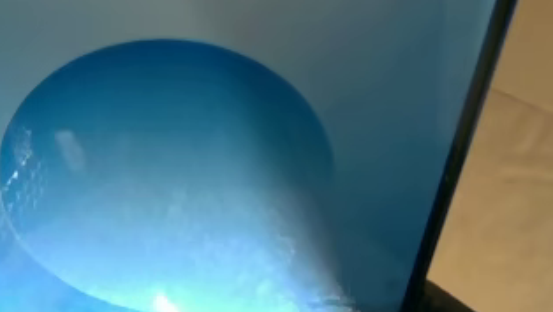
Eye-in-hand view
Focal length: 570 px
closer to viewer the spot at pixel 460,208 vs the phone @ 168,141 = phone @ 168,141
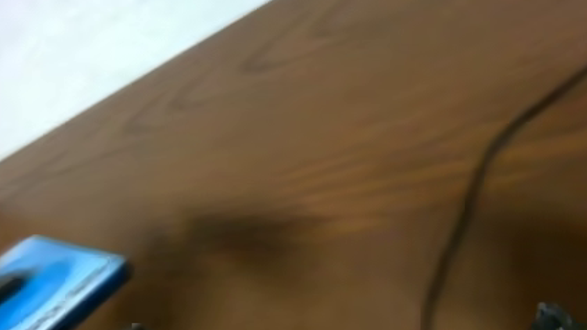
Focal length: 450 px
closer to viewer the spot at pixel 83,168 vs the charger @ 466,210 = charger @ 466,210
